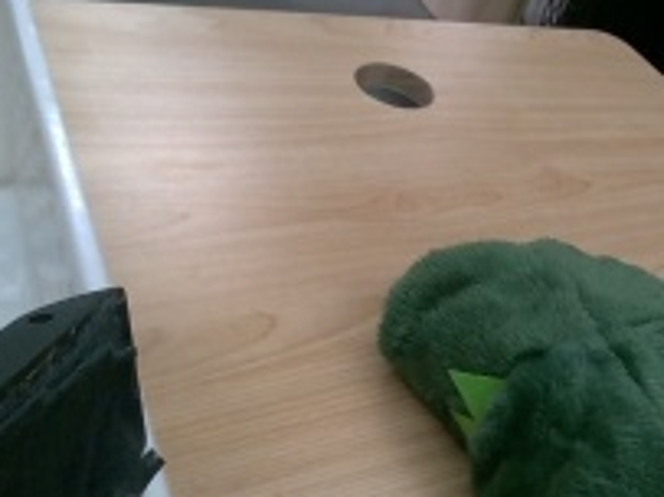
Q1. How far away from the viewer does the spot at pixel (574, 358) sit? Answer in cm. Number only.
A1. 21

Q2. Straight-line distance, the spot at pixel (394, 191) to the plush toy at (600, 416)? Answer in cm. Number only. If it isn't there, say "missing".
A2. 19

